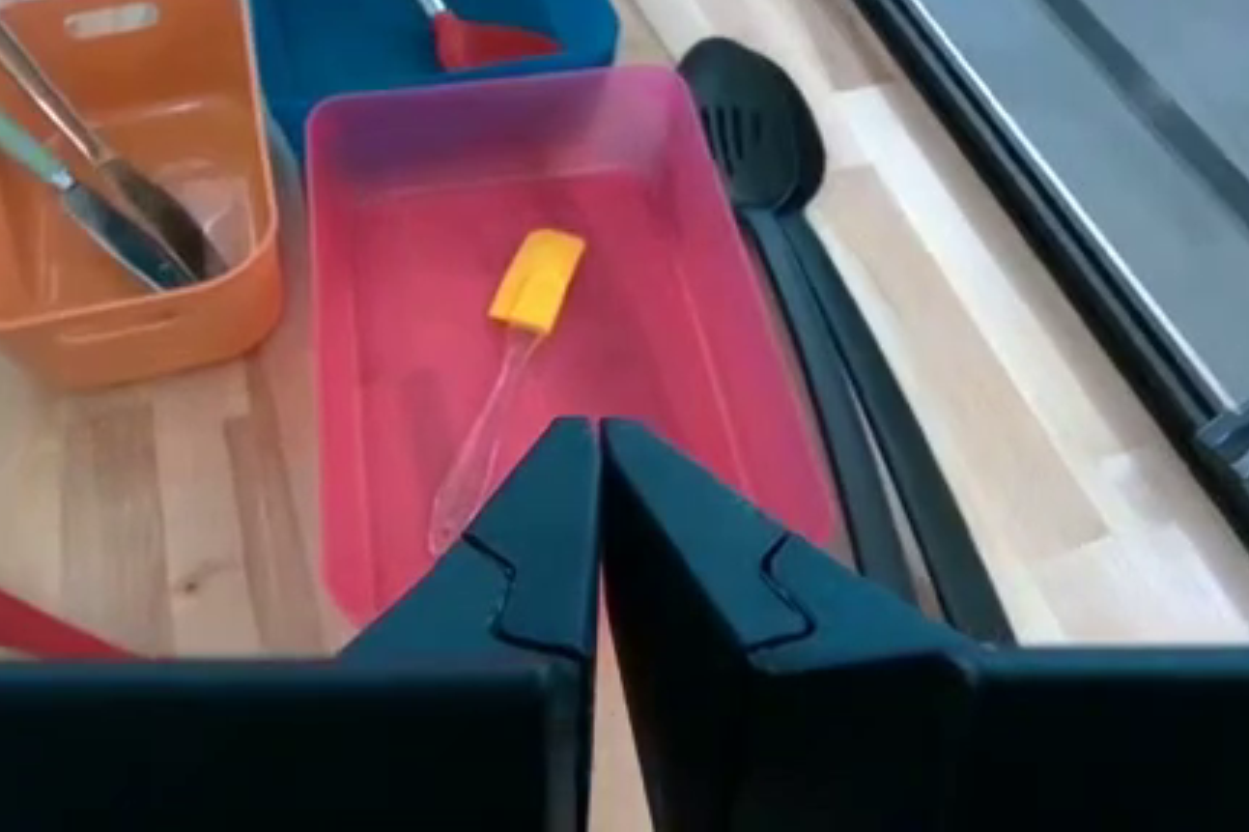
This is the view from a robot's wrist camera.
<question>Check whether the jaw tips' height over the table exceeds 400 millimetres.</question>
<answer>no</answer>
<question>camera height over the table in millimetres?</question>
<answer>392</answer>
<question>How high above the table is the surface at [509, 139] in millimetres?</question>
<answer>24</answer>
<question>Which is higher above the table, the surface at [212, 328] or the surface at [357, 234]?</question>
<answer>surface at [212, 328]</answer>
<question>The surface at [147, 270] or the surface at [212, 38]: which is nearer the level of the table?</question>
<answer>surface at [147, 270]</answer>
